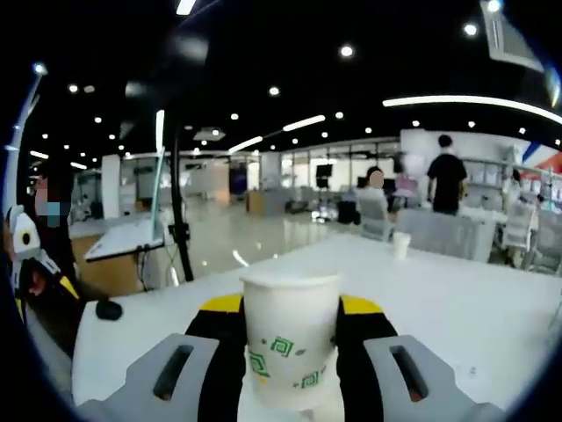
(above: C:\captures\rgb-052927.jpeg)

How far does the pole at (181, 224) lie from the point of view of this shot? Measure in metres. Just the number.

0.58

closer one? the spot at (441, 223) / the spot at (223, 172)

spot at (441, 223)

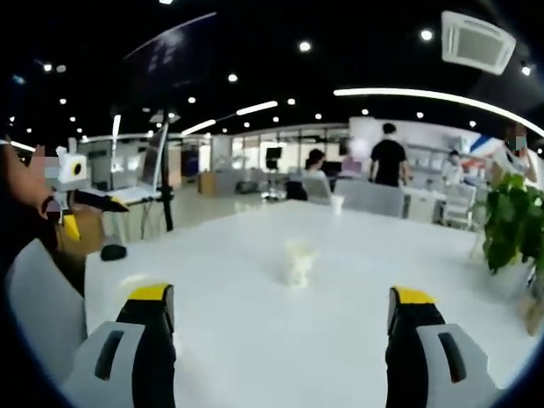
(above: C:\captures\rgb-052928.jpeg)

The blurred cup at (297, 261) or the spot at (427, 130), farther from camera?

spot at (427, 130)

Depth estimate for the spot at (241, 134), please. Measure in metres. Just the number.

6.46

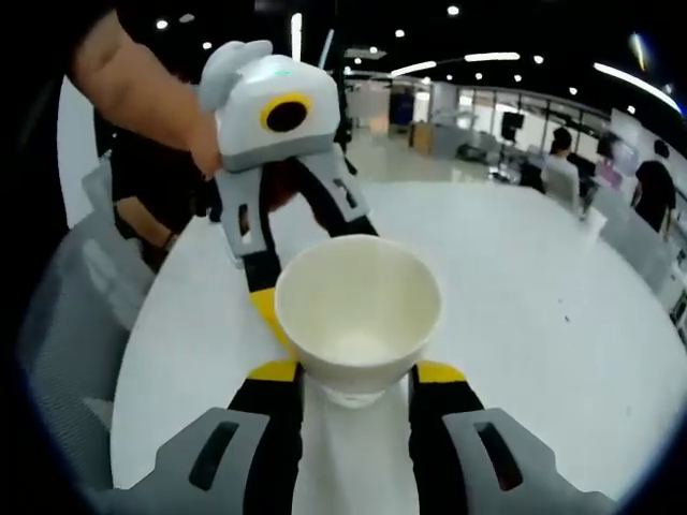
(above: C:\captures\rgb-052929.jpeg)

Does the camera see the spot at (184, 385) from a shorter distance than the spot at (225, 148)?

No.

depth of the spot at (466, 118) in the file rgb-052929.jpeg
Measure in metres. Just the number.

4.99

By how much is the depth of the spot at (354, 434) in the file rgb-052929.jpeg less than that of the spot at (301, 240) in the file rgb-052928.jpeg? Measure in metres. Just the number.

0.48

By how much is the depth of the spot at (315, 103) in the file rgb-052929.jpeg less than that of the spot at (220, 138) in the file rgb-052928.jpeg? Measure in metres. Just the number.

6.19

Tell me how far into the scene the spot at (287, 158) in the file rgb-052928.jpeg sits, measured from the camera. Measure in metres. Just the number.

6.83

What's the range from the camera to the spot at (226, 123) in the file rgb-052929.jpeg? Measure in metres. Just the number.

0.11

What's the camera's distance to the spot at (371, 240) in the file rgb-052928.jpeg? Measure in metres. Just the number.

0.63

